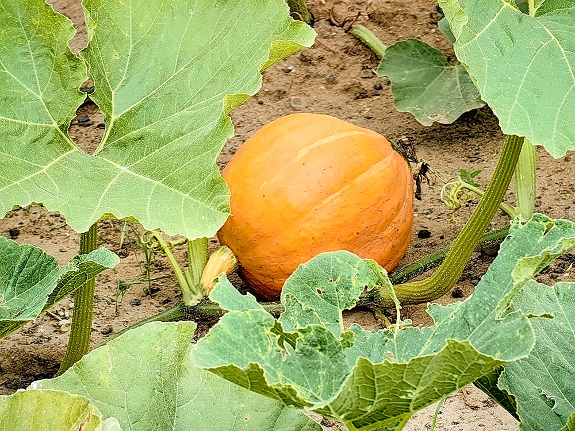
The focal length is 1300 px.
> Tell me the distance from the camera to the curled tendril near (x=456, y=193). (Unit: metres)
around 1.69 m
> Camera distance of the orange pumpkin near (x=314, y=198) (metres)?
around 1.57 m
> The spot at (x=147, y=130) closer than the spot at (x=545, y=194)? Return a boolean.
true
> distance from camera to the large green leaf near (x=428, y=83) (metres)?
around 1.88 m
